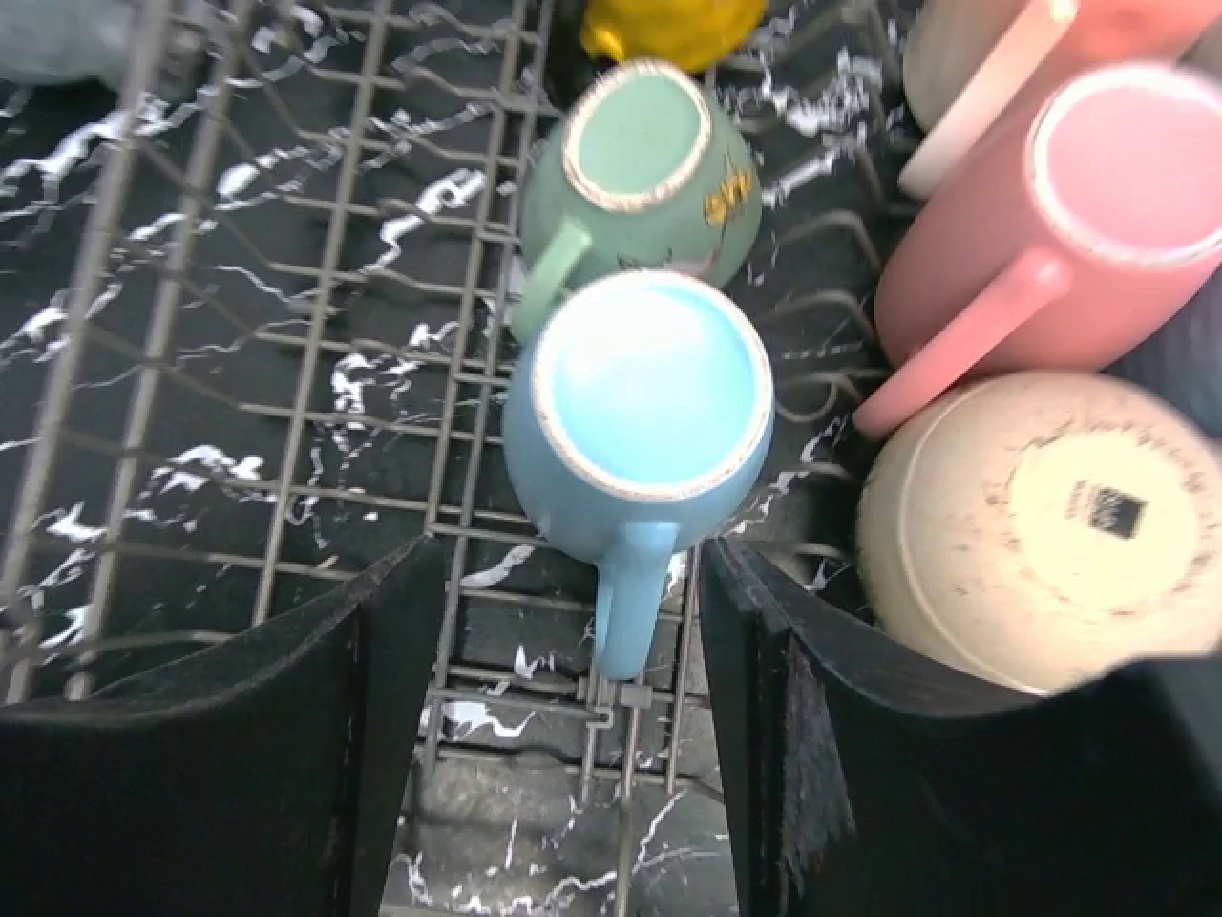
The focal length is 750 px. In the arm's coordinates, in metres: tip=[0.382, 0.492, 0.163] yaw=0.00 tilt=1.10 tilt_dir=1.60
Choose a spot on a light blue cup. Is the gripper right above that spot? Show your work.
Light blue cup: at (640, 409)
Going straight down, the gripper lands at: (598, 589)
Offset right in the picture ≈ 0.014 m
Offset up in the picture ≈ 0.035 m
Picture right, in the arm's axes = (cos(yaw), sin(yaw)) = (cos(0.00), sin(0.00)) = (1.000, 0.000)
Picture up, in the arm's axes = (-sin(yaw), cos(yaw)) = (0.000, 1.000)
Move = offset right * picture right + offset up * picture up = 0.014 * (1.000, 0.000) + 0.035 * (0.000, 1.000) = (0.014, 0.035) m
New position = tip + move = (0.382, 0.492) + (0.014, 0.035) = (0.396, 0.527) m
Length of the move = sqrt(0.014^2 + 0.035^2) = 0.038 m
Lined up (within 0.02 m)? 0.038 >= 0.02, so no
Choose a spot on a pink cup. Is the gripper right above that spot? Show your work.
Pink cup: at (1117, 213)
Going straight down, the gripper lands at: (598, 589)
Offset right in the picture ≈ 0.136 m
Offset up in the picture ≈ 0.088 m
Picture right, in the arm's axes = (cos(yaw), sin(yaw)) = (cos(0.00), sin(0.00)) = (1.000, 0.000)
Picture up, in the arm's axes = (-sin(yaw), cos(yaw)) = (0.000, 1.000)
Move = offset right * picture right + offset up * picture up = 0.136 * (1.000, 0.000) + 0.088 * (0.000, 1.000) = (0.136, 0.088) m
New position = tip + move = (0.382, 0.492) + (0.136, 0.088) = (0.518, 0.580) m
Length of the move = sqrt(0.136^2 + 0.088^2) = 0.162 m
Lined up (within 0.02 m)? 0.162 >= 0.02, so no
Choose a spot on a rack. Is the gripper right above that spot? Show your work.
Rack: at (289, 383)
Going straight down, the gripper lands at: (598, 589)
Offset right in the picture ≈ -0.124 m
Offset up in the picture ≈ 0.082 m
Picture right, in the arm's axes = (cos(yaw), sin(yaw)) = (cos(0.00), sin(0.00)) = (1.000, 0.000)
Picture up, in the arm's axes = (-sin(yaw), cos(yaw)) = (0.000, 1.000)
Move = offset right * picture right + offset up * picture up = -0.124 * (1.000, 0.000) + 0.082 * (0.000, 1.000) = (-0.124, 0.082) m
New position = tip + move = (0.382, 0.492) + (-0.124, 0.082) = (0.258, 0.574) m
Length of the move = sqrt((-0.124)^2 + 0.082^2) = 0.149 m
Lined up (within 0.02 m)? 0.149 >= 0.02, so no
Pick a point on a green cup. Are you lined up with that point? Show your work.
Green cup: at (640, 182)
Going straight down, the gripper lands at: (598, 589)
Offset right in the picture ≈ 0.016 m
Offset up in the picture ≈ 0.120 m
Picture right, in the arm's axes = (cos(yaw), sin(yaw)) = (cos(0.00), sin(0.00)) = (1.000, 0.000)
Picture up, in the arm's axes = (-sin(yaw), cos(yaw)) = (0.000, 1.000)
Move = offset right * picture right + offset up * picture up = 0.016 * (1.000, 0.000) + 0.120 * (0.000, 1.000) = (0.016, 0.120) m
New position = tip + move = (0.382, 0.492) + (0.016, 0.120) = (0.398, 0.612) m
Length of the move = sqrt(0.016^2 + 0.120^2) = 0.121 m
Lined up (within 0.02 m)? 0.121 >= 0.02, so no
